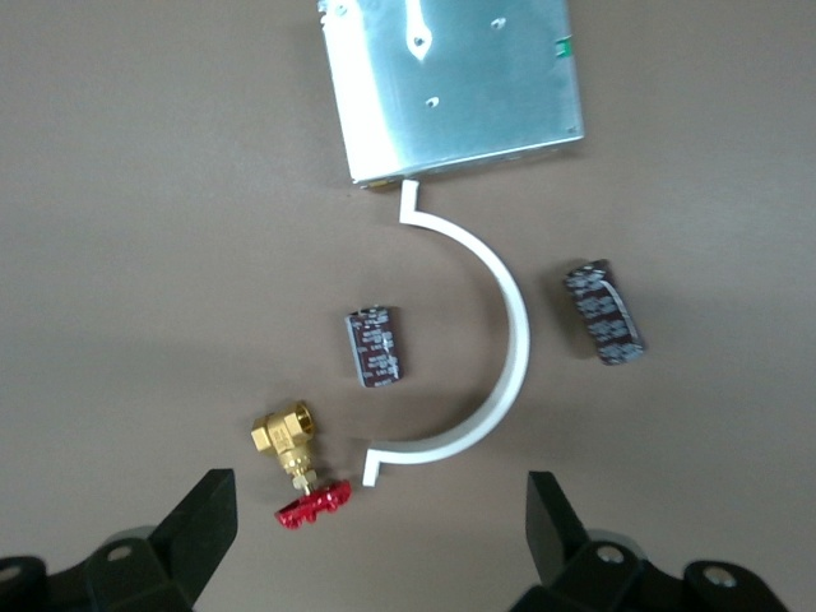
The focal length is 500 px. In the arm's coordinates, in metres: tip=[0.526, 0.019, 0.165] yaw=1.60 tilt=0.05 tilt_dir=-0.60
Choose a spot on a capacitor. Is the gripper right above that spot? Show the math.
Capacitor: pixel (378, 348)
Spot straight below the gripper: (402, 378)
Gap right in the picture ≈ -0.015 m
Gap up in the picture ≈ 0.021 m
Picture right, in the arm's axes = (cos(yaw), sin(yaw)) = (cos(1.60), sin(1.60)) = (-0.029, 1.000)
Picture up, in the arm's axes = (-sin(yaw), cos(yaw)) = (-1.000, -0.029)
Move = gap right × picture right + gap up × picture up = -0.015 × (-0.029, 1.000) + 0.021 × (-1.000, -0.029) = (-0.021, -0.016) m
Goal = tip + move = (0.526, 0.019) + (-0.021, -0.016) = (0.505, 0.003) m
Length of the move = √((-0.021)² + (-0.016)²) = 0.026 m
Lined up (within 0.02 m)? 0.026 ≥ 0.02, so no
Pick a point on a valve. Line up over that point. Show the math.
Valve: pixel (296, 463)
Spot straight below the gripper: (402, 378)
Gap right in the picture ≈ -0.071 m
Gap up in the picture ≈ -0.055 m
Picture right, in the arm's axes = (cos(yaw), sin(yaw)) = (cos(1.60), sin(1.60)) = (-0.029, 1.000)
Picture up, in the arm's axes = (-sin(yaw), cos(yaw)) = (-1.000, -0.029)
Move = gap right × picture right + gap up × picture up = -0.071 × (-0.029, 1.000) + (-0.055) × (-1.000, -0.029) = (0.057, -0.069) m
Goal = tip + move = (0.526, 0.019) + (0.057, -0.069) = (0.583, -0.050) m
Length of the move = √(0.057² + (-0.069)²) = 0.089 m
Already lined up (within 0.02 m)? 0.089 ≥ 0.02, so no
